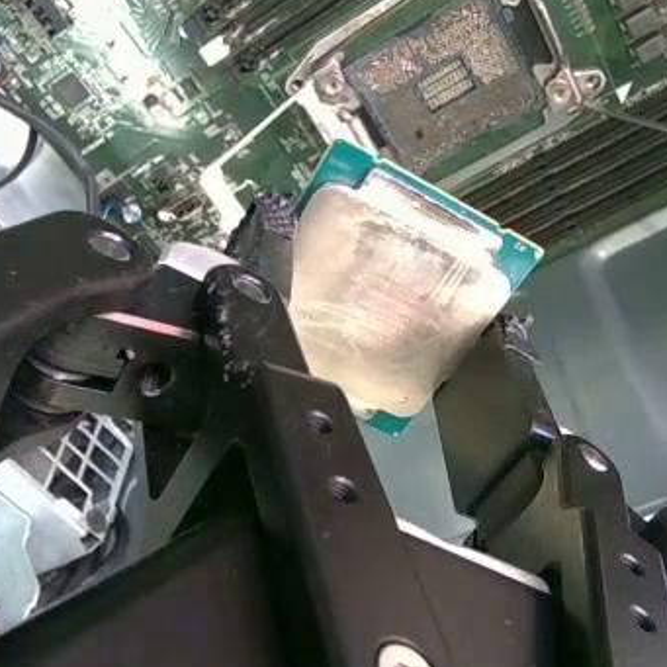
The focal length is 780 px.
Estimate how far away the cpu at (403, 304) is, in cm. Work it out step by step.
True size ≈ 4.0 cm
Endpoints: (294, 241), (472, 344)
Size in pixels = √((472 - 294)² + (344 - 241)²) = 206 px
Depth = focal length · true size / size in pixels = 780 · 4.0 / 206 = 15.1 cm
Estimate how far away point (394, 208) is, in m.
0.137
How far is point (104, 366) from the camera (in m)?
0.104
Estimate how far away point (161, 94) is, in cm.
29.2
